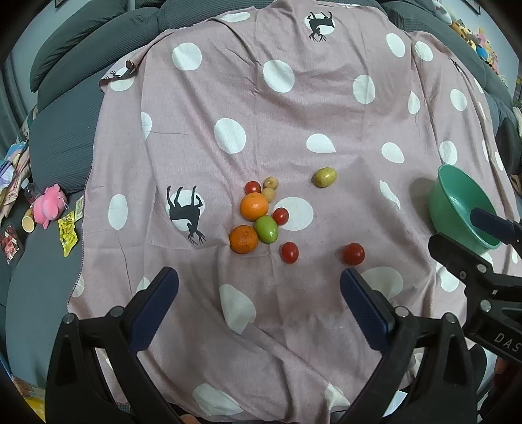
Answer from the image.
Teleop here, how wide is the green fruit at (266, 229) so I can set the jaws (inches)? My estimate is 1.3 inches.
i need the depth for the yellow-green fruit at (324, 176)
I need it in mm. It's roughly 340 millimetres from the lens.
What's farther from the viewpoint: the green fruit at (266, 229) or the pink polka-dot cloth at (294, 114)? That would be the pink polka-dot cloth.
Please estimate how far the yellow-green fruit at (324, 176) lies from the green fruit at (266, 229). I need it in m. Looks like 0.149 metres.
